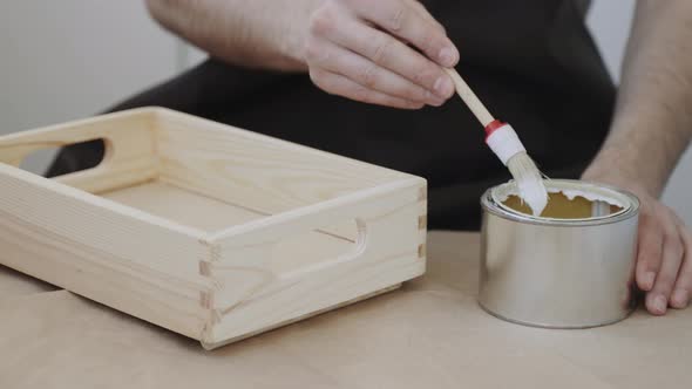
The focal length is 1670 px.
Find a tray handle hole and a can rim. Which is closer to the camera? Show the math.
Tray handle hole: at (318, 248), depth ≈ 124.5 cm
Can rim: at (565, 223), depth ≈ 110.7 cm
Comparison: 110.7 < 124.5
Closer to the camera: can rim
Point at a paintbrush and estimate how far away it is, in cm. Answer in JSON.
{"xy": [507, 148], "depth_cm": 116.2}
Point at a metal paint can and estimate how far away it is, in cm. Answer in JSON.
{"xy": [560, 257], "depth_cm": 112.1}
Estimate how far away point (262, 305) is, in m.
1.117
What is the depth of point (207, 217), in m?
1.316
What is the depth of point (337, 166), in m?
1.269
